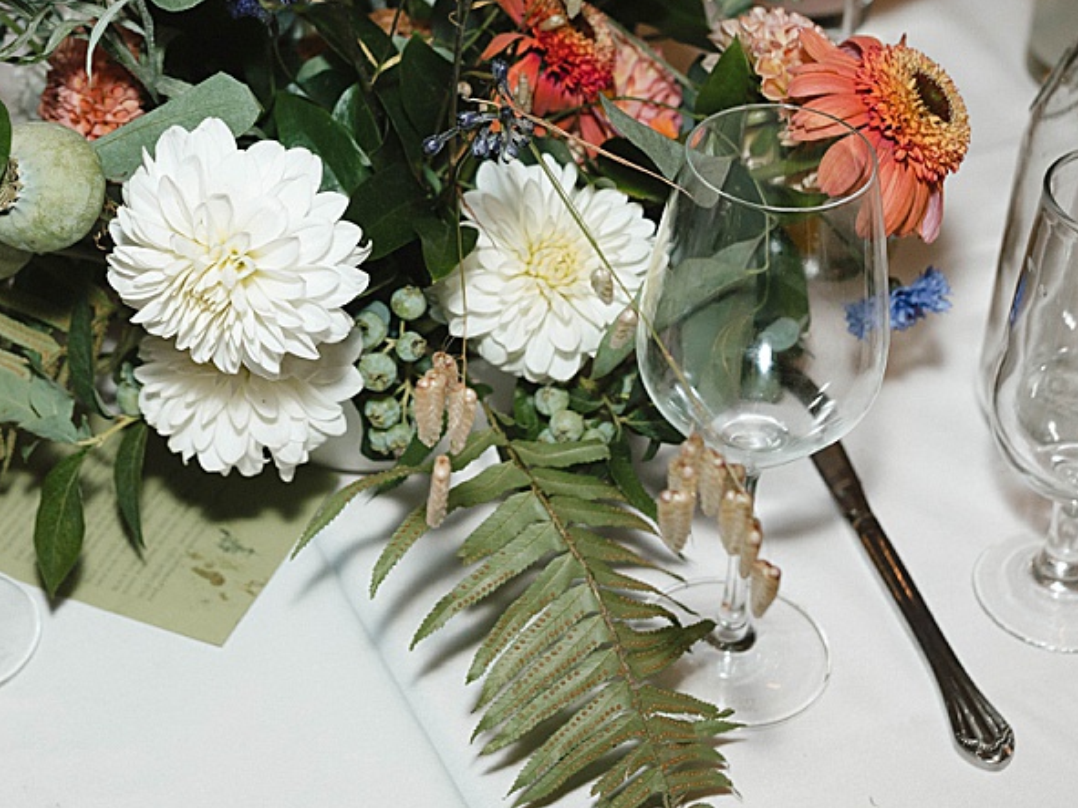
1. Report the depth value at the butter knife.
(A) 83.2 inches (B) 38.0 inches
(B) 38.0 inches
